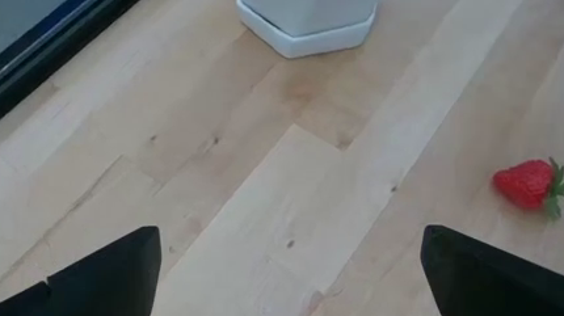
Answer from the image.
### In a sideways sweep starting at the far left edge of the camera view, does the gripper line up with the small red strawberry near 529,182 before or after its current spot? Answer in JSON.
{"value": "after"}

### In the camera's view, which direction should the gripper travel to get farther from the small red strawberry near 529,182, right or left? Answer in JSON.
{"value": "left"}

